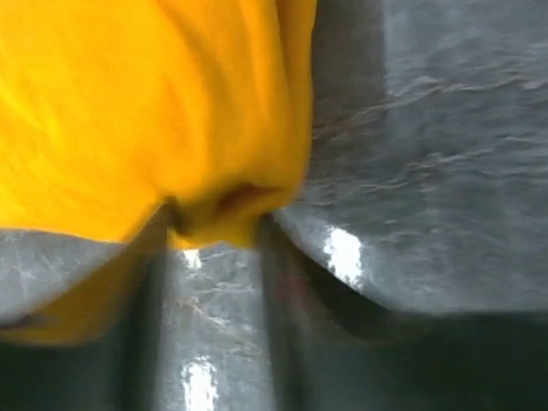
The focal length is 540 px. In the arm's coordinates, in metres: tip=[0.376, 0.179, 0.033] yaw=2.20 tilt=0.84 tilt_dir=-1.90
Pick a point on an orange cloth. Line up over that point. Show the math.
Orange cloth: at (50, 8)
Where the gripper would land: (214, 217)
Error right in the image ≈ -0.046 m
Error up in the image ≈ 0.057 m
Image right, in the arm's axes = (cos(yaw), sin(yaw)) = (cos(2.20), sin(2.20)) = (-0.589, 0.808)
Image up, in the arm's axes = (-sin(yaw), cos(yaw)) = (-0.808, -0.589)
Move = error right × image right + error up × image up = -0.046 × (-0.589, 0.808) + 0.057 × (-0.808, -0.589) = (-0.019, -0.071) m
Goal = tip + move = (0.376, 0.179) + (-0.019, -0.071) = (0.357, 0.108) m
Length of the move = √((-0.019)² + (-0.071)²) = 0.073 m
Lined up before moving (within 0.02 m)? 0.073 ≥ 0.02, so no
